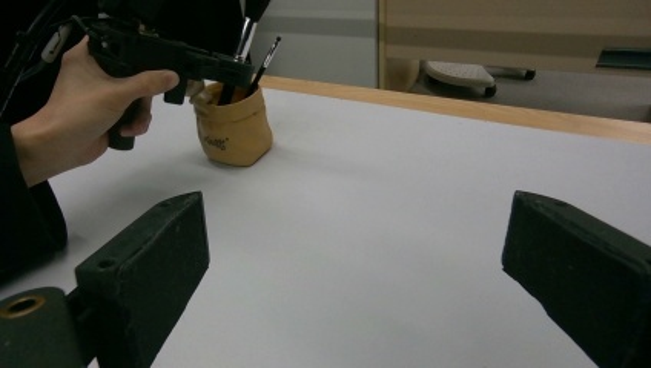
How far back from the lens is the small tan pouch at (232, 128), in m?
Looks like 0.350m.
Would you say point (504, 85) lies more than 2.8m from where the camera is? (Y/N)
N.
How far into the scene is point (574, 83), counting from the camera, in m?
About 1.832m from the camera.
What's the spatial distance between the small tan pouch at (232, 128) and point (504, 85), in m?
Just about 1.976m.
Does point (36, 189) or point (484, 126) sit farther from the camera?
Probably point (484, 126).
